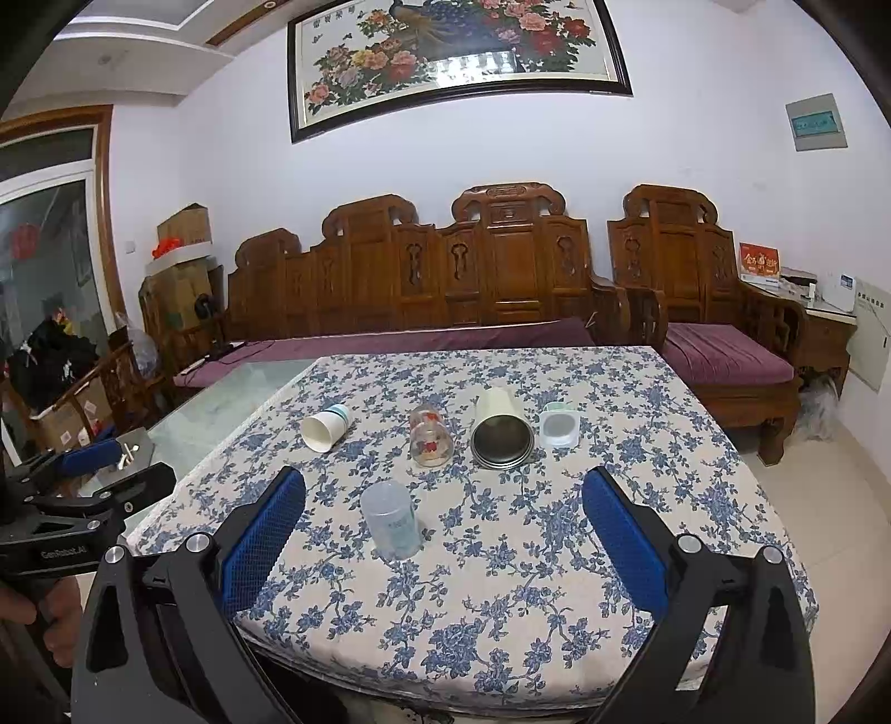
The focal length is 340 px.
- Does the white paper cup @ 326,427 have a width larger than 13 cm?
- no
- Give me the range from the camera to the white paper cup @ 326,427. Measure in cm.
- About 55.1 cm.
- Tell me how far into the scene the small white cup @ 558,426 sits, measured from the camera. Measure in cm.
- The camera is 50.2 cm from the small white cup @ 558,426.
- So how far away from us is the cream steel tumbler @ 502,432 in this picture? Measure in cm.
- I'd say 49.4 cm.
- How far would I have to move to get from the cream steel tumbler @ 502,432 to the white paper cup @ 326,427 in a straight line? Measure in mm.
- I'd say 289 mm.
